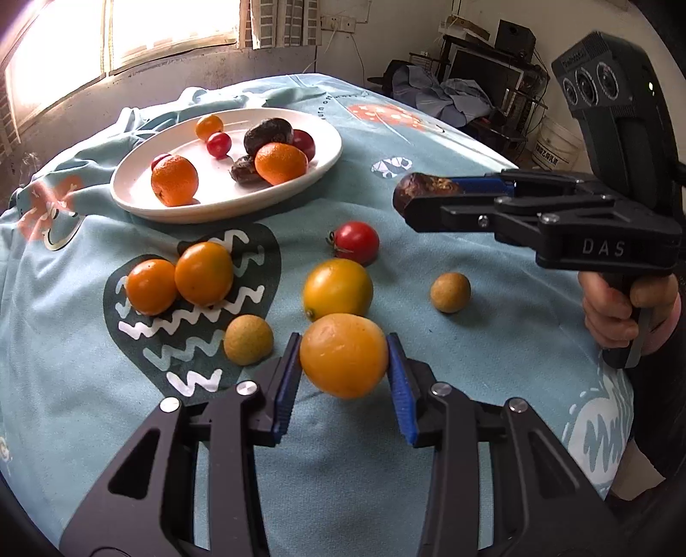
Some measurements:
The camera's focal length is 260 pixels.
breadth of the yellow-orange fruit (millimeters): 37
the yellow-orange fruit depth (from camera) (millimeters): 98
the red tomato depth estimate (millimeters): 171
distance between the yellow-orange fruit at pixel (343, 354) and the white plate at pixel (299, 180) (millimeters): 137
